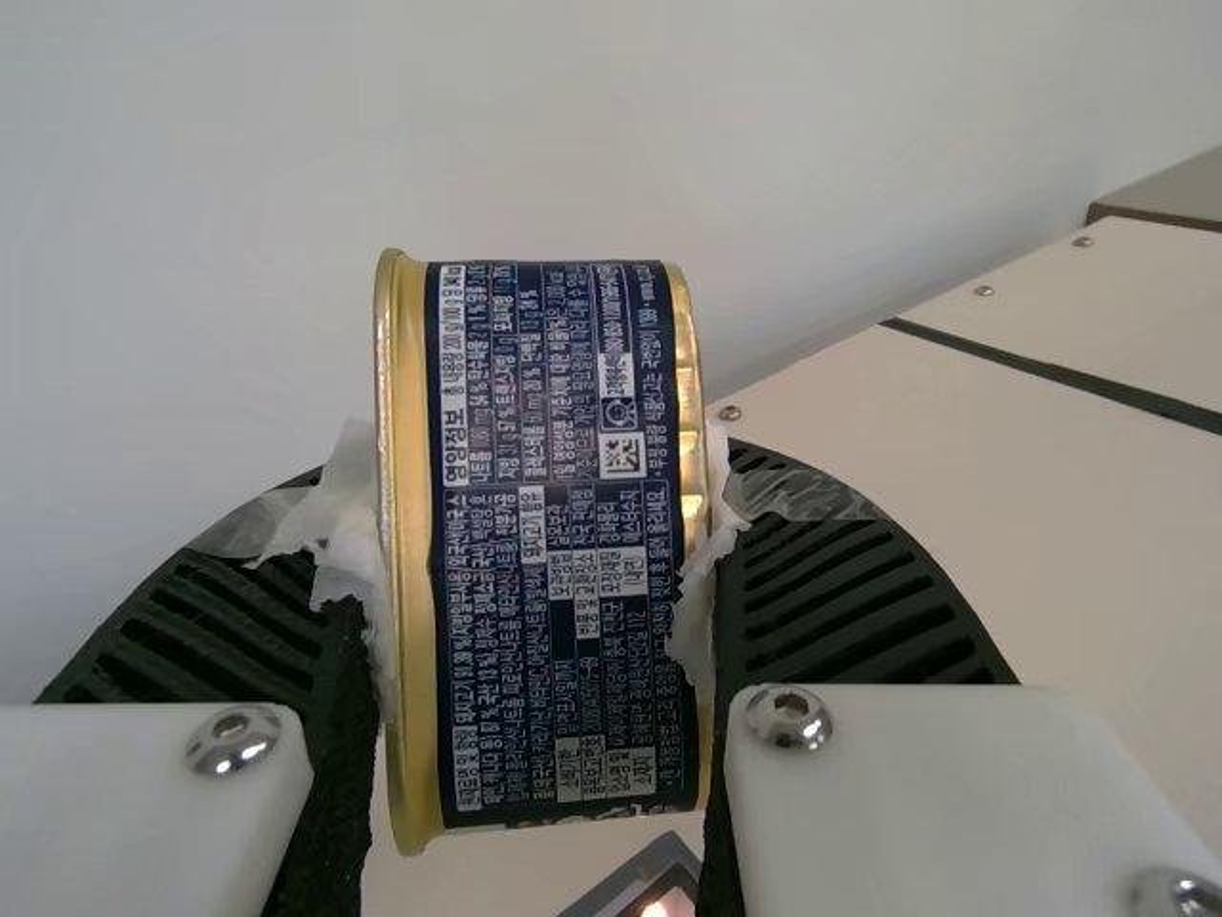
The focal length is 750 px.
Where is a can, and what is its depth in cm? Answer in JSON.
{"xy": [558, 545], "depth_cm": 10.0}
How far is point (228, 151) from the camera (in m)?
0.315
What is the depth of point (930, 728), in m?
0.066
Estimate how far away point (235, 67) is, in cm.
30.3
